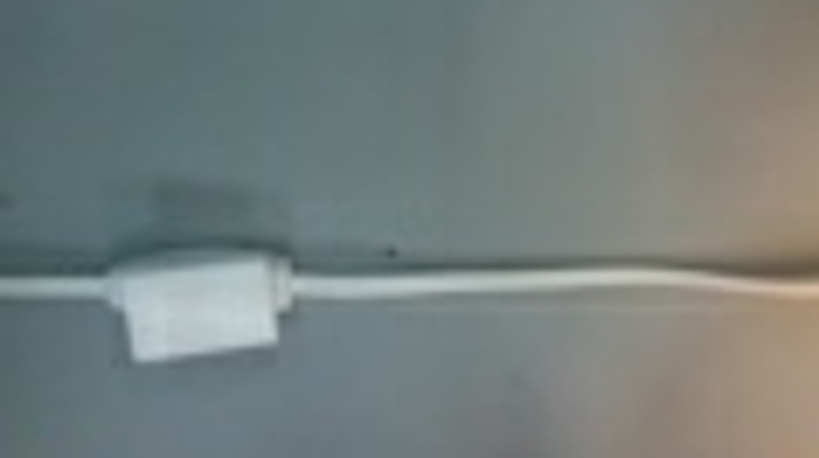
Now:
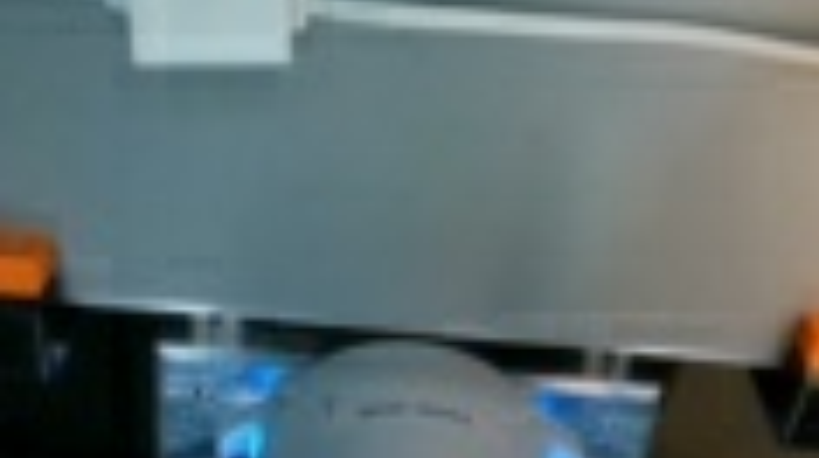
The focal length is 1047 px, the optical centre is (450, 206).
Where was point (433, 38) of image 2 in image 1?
[410, 300]
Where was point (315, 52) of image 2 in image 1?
[303, 322]
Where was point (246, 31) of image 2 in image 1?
[234, 321]
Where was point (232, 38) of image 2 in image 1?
[222, 328]
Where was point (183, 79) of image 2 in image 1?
[184, 358]
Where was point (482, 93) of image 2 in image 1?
[461, 344]
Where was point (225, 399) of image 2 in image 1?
out of view
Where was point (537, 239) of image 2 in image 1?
out of view
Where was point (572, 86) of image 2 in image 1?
[545, 330]
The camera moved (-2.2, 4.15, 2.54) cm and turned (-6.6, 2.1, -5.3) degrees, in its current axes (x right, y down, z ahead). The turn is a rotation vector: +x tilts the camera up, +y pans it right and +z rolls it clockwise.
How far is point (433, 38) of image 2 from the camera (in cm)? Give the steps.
Match in image 1: (410, 300)
Lens distortion: small
With the camera's turn undone = (410, 300) rotated by (6.6, -2.1, 5.3) degrees = (369, 174)
Disparity in y = 174 - 38 = 136 px
Pixels from centre = 174 - 206 = -32 px
Depth = (focal length * move down - pixels from centre * move ahead) / disparity = (1047 * 4.15 - (-32) * 2.54) / 136 = (4345.05 - (-81.28)) / 136 = 4426.33 / 136 = 32.5 cm
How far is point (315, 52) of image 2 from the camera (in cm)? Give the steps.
Match in image 1: (303, 322)
Lens distortion: small
With the camera's turn undone = (303, 322) rotated by (6.6, -2.1, 5.3) degrees = (260, 186)
Disparity in y = 186 - 52 = 134 px
Pixels from centre = 186 - 206 = -20 px
Depth = (focal length * move down - pixels from centre * move ahead) / disparity = (1047 * 4.15 - (-20) * 2.54) / 134 = (4345.05 - (-50.8)) / 134 = 4395.85 / 134 = 32.8 cm
